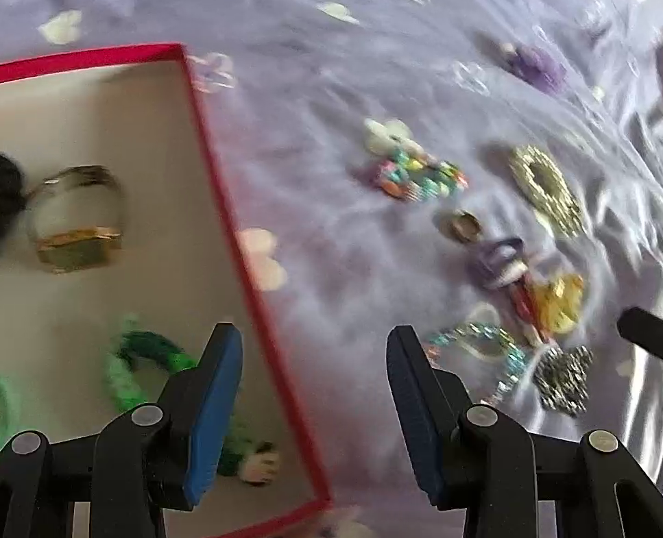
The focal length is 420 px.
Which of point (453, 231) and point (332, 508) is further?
point (453, 231)

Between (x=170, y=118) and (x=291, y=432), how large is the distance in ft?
0.642

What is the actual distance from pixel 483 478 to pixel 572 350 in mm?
231

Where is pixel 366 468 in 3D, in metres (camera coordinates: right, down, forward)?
(0.016, 0.091, 0.178)

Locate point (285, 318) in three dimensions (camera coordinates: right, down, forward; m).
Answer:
(-0.022, 0.024, 0.206)

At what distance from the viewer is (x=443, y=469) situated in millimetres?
72

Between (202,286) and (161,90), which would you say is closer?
(202,286)

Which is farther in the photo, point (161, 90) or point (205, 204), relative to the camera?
point (161, 90)

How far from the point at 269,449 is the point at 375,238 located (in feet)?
0.446

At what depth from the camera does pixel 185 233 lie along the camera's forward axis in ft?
0.689

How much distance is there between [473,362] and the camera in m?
0.223

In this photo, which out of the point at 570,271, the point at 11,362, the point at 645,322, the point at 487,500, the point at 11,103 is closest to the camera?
the point at 487,500

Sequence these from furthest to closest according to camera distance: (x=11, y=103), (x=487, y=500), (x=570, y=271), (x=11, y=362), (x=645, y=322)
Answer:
(x=570, y=271), (x=11, y=103), (x=645, y=322), (x=11, y=362), (x=487, y=500)

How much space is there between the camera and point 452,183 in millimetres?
283

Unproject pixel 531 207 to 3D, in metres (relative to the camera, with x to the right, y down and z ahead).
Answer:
(0.161, -0.047, 0.312)

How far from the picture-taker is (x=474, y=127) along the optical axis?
0.325 m

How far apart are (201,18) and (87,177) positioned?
0.177m

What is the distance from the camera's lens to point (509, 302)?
0.837 feet

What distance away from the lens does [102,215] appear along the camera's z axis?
20.0 cm

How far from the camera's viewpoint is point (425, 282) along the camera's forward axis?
9.56 inches

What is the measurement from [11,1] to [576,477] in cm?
45.4

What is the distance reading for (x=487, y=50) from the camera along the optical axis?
0.419 meters

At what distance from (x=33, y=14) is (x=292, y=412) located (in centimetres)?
36.4
